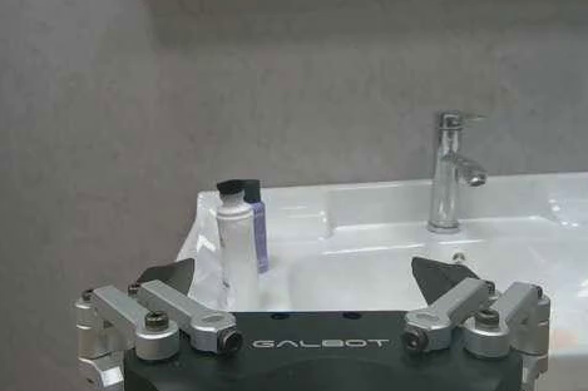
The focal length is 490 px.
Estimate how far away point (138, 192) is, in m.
0.831
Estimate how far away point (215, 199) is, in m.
0.816
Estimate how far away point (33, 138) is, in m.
0.810
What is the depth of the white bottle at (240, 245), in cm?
51.8
